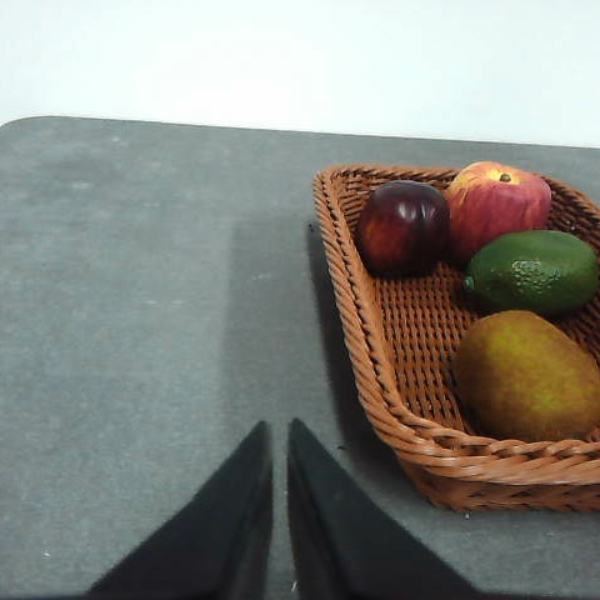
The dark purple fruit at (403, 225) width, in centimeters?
6.1 cm, roughly.
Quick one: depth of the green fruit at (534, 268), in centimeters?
Roughly 32.8 cm.
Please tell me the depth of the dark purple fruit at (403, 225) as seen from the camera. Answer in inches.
14.4 in, roughly.
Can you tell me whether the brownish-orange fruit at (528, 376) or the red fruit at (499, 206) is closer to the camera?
The brownish-orange fruit sits closer.
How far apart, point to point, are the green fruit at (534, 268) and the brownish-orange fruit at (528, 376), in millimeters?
My estimate is 104 mm.
